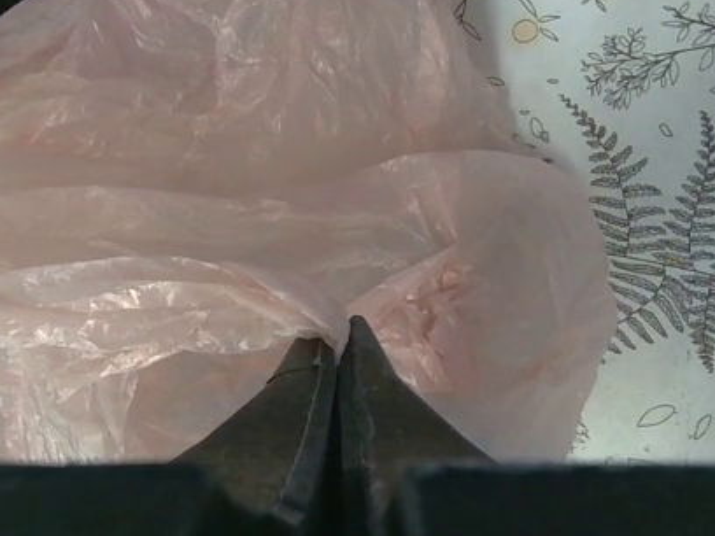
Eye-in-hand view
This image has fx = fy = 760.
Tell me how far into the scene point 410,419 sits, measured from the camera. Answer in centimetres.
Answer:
around 9.2 cm
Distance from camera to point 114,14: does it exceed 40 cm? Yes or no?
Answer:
no
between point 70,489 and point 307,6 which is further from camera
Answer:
point 307,6
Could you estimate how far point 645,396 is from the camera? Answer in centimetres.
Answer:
around 24.0 cm
